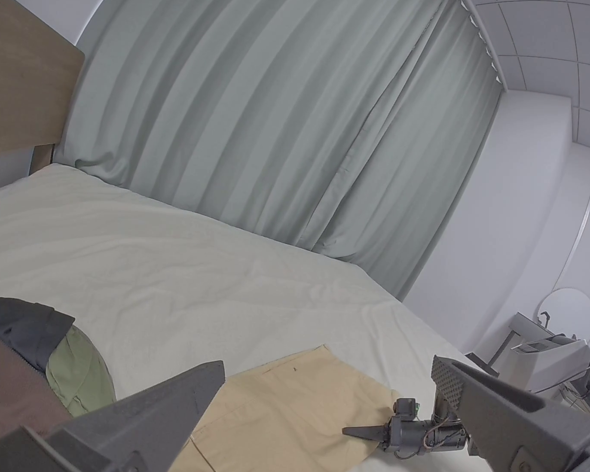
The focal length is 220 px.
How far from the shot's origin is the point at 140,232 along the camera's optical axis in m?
0.627

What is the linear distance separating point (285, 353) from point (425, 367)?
52.2 centimetres

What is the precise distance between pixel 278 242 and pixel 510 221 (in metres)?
2.074

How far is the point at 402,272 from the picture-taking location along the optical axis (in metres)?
1.946

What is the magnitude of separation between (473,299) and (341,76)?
2.090 meters

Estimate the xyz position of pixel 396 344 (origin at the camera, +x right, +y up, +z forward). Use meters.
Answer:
(0.356, -0.388, 0.688)

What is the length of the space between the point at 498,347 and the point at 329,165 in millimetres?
2411

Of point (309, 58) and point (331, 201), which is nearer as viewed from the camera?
point (309, 58)

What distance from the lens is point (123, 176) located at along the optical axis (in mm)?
897

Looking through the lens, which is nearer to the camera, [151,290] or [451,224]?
[151,290]

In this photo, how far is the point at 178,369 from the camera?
0.297 m

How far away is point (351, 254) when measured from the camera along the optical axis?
5.362 feet

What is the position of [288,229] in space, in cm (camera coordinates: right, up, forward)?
(-4.1, 3.8, 140.0)

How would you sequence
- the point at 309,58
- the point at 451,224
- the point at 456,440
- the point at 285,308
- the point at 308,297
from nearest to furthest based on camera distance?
1. the point at 456,440
2. the point at 285,308
3. the point at 308,297
4. the point at 309,58
5. the point at 451,224

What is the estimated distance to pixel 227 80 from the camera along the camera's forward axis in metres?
0.892

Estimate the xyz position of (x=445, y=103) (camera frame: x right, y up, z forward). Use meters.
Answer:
(1.151, 1.085, 1.380)

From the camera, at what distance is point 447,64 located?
1.242 meters

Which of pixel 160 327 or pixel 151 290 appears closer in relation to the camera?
pixel 160 327

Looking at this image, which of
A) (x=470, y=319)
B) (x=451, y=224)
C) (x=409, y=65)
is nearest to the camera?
(x=409, y=65)

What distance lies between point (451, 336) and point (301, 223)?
70.01 inches

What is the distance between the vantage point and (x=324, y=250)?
1.510m

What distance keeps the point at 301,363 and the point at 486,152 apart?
260.5 centimetres

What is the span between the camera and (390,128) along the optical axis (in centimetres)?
130.7
